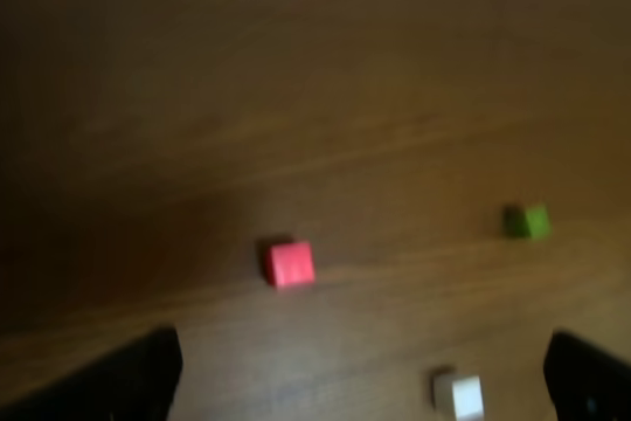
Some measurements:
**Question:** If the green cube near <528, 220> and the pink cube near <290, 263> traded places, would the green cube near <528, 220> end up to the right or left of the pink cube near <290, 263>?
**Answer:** Left.

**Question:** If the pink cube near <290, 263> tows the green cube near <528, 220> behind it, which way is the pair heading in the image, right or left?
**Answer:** Left.

